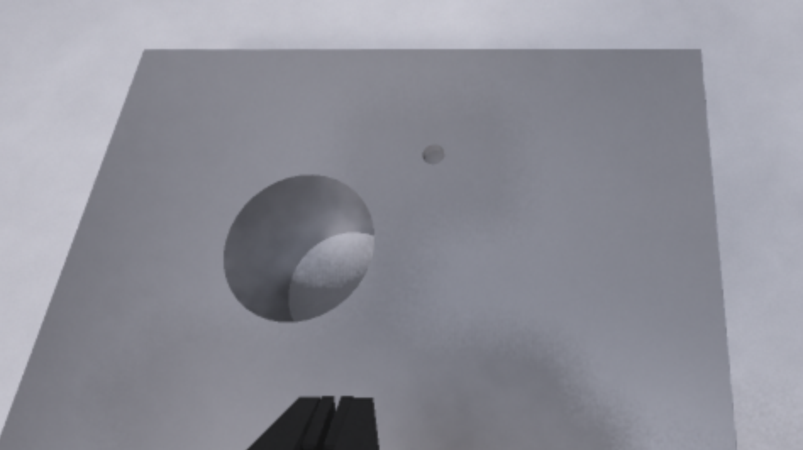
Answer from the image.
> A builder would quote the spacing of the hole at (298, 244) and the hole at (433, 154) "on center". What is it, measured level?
Approx. 48 mm
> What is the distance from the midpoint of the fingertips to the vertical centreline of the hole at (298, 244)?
Approx. 59 mm
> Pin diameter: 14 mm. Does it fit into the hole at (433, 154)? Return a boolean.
False
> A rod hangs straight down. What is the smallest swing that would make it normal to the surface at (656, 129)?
Approx. 0 deg
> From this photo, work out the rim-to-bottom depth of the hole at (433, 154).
Approx. 4 mm
